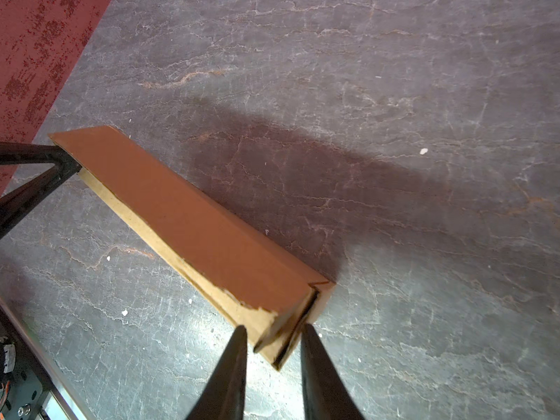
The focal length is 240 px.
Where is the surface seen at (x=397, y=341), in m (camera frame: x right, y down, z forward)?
(0.105, 0.110, 0.220)

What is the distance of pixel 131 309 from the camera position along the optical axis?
0.305m

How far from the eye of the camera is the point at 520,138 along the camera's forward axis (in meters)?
0.225

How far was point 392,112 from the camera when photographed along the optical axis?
10.35 inches

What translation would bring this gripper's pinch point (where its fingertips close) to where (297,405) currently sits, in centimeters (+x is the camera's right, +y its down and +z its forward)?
(2.1, 12.6, 13.5)

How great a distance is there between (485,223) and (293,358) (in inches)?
8.42

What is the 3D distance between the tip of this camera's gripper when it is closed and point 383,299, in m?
0.171

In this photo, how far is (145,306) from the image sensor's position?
0.300 m

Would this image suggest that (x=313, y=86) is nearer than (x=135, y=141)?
Yes

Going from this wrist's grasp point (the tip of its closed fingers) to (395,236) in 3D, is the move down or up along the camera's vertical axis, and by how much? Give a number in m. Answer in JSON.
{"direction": "up", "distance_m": 0.024}

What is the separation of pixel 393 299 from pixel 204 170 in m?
0.261

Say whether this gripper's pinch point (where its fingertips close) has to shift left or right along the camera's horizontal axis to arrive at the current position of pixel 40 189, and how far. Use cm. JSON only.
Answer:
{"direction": "left", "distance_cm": 16.7}

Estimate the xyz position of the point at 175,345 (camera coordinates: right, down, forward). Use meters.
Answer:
(-0.124, 0.150, 0.278)

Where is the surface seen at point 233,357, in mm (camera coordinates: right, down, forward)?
(-15, 43, 75)

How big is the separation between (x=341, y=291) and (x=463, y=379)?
0.111m

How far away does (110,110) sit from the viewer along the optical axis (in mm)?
404

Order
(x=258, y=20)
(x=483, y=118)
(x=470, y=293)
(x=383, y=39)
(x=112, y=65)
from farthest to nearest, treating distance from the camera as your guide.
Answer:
(x=112, y=65), (x=258, y=20), (x=383, y=39), (x=483, y=118), (x=470, y=293)

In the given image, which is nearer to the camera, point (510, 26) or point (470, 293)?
point (470, 293)

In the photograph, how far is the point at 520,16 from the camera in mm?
245

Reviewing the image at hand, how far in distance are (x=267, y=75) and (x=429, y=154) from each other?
22.1cm

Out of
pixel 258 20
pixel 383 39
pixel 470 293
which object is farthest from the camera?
pixel 258 20

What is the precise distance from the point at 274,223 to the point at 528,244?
0.226 m

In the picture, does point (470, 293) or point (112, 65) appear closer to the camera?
point (470, 293)

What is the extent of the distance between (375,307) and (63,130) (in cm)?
58.8

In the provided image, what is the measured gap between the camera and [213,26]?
37.2 cm

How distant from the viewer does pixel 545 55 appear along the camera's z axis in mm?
232

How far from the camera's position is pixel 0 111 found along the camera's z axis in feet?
1.455
